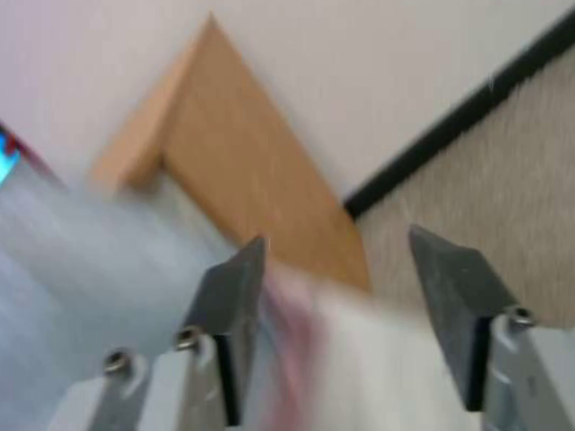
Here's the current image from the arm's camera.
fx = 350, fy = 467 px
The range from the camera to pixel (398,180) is 30.2 inches.
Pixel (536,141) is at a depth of 23.6 inches.
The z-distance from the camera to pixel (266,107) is 24.2 inches.
